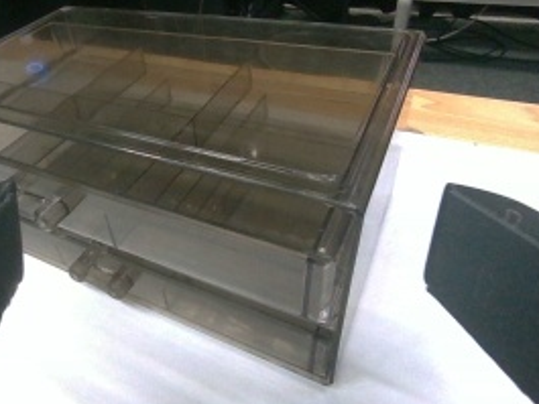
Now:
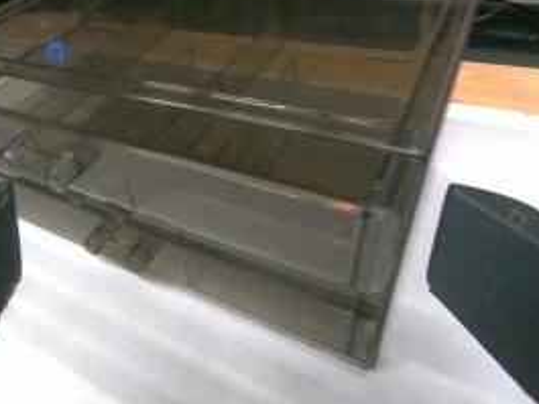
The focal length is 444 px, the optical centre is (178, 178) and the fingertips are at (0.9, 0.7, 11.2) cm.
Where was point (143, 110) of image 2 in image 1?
[119, 158]
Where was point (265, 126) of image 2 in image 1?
[225, 178]
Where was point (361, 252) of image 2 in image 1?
[308, 291]
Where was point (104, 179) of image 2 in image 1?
[87, 218]
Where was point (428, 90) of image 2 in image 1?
[368, 147]
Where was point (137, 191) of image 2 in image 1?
[117, 230]
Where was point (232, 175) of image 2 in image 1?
[197, 223]
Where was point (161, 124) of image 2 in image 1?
[135, 172]
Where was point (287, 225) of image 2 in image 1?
[247, 266]
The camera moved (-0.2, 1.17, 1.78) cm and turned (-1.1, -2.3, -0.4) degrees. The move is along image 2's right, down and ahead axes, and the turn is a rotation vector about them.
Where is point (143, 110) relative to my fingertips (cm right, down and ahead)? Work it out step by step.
Match in image 1: (119, 158)
Lens distortion: small
With the camera's turn undone = (119, 158) rotated by (1.1, 2.3, 0.4) degrees = (137, 149)
Disparity in y = 149 − 110 = 39 px
Pixels from centre = 149 − 178 = -29 px
Depth = (focal length × move down − pixels from centre × move ahead) / disparity = (444 × 1.17 − (-29) × 1.78) / 39 = (519.48 − (-51.62)) / 39 = 571.1 / 39 = 14.6 cm
Right of the camera = (x − centre x) × depth / focal length = (143 − 178) × 14.6 / 444 = -1.2 cm
Down from the camera = (y − centre y) × depth / focal length = (110 − 178) × 14.6 / 444 = -2.2 cm
Offset = (right, down, depth) − fingertips = (-1.2, -2.2, 14.6) − (0.9, 0.7, 11.2) = (-2.1, -2.9, 3.4) cm
If I closed now, would that point be between the fingertips? no
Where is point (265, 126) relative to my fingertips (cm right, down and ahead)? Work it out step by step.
Match in image 1: (225, 178)
Lens distortion: small
With the camera's turn undone = (225, 178) rotated by (1.1, 2.3, 0.4) degrees = (243, 170)
Disparity in y = 170 − 126 = 44 px
Pixels from centre = 170 − 178 = -8 px
Depth = (focal length × move down − pixels from centre × move ahead) / disparity = (444 × 1.17 − (-8) × 1.78) / 44 = (519.48 − (-14.24)) / 44 = 533.72 / 44 = 12.1 cm
Right of the camera = (x − centre x) × depth / focal length = (265 − 178) × 12.1 / 444 = 2.4 cm
Down from the camera = (y − centre y) × depth / focal length = (126 − 178) × 12.1 / 444 = -1.4 cm
Offset = (right, down, depth) − fingertips = (2.4, -1.4, 12.1) − (0.9, 0.7, 11.2) = (1.5, -2.1, 0.9) cm
If I closed now, would that point be between the fingertips? maybe
